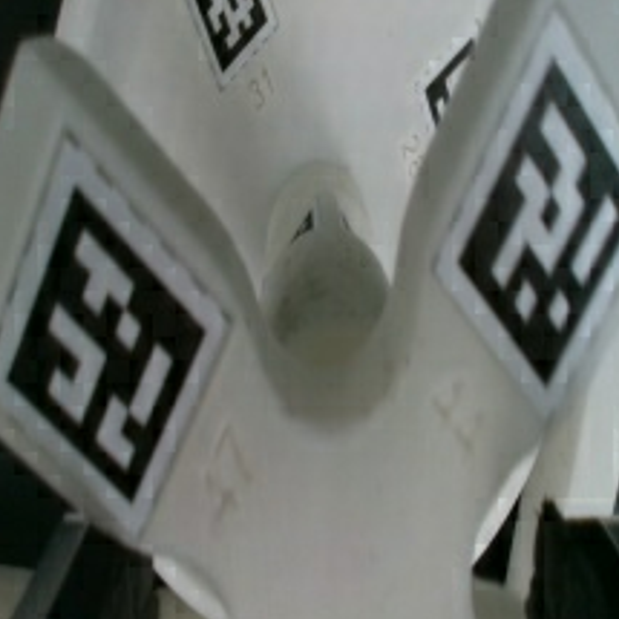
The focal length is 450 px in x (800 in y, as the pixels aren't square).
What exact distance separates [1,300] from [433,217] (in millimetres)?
62

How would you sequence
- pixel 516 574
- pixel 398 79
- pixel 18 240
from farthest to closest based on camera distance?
1. pixel 516 574
2. pixel 398 79
3. pixel 18 240

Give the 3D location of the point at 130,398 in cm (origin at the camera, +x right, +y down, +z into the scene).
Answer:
(-2.7, 0.7, 6.9)

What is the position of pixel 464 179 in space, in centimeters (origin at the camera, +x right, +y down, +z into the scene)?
(2.2, -1.0, 6.4)

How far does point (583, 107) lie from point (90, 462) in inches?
3.04

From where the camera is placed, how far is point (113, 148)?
62mm

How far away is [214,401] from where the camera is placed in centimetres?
6.9

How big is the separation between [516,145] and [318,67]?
117mm

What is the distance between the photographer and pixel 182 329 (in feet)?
0.22

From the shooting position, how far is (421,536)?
76 mm

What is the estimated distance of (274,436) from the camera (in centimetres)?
7.1

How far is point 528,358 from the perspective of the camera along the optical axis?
6.9 centimetres

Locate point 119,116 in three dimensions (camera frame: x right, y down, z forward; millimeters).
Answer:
(-27, -15, 65)

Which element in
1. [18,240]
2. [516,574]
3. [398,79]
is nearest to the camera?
[18,240]

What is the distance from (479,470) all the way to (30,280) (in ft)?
0.23

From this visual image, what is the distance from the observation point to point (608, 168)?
0.210 feet

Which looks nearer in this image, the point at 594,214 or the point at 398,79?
the point at 594,214

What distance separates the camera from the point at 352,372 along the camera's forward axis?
0.241 ft

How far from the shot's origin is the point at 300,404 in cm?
7.2

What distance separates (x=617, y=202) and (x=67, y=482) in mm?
85

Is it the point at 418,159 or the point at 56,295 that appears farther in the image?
the point at 418,159

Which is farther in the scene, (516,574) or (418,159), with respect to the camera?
(516,574)

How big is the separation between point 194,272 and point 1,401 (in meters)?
0.03
